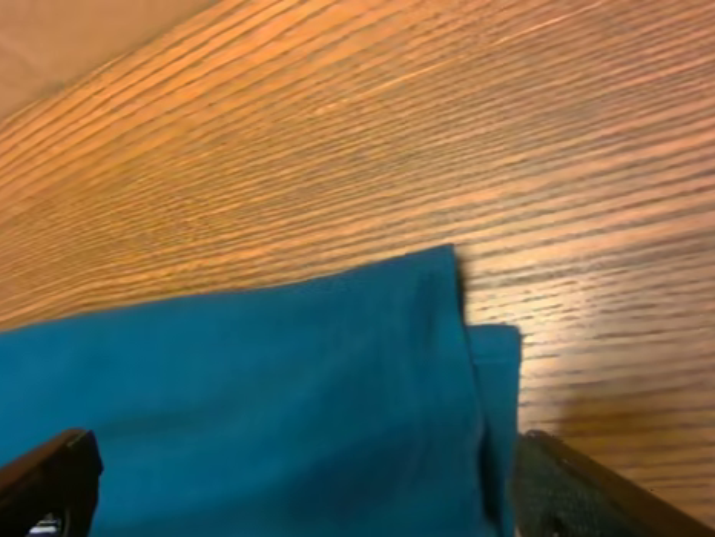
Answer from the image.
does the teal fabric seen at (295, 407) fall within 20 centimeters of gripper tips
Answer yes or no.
Yes
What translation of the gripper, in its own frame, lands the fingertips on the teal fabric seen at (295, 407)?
0.3 centimeters to the left, 5.2 centimeters down, 7.7 centimeters forward
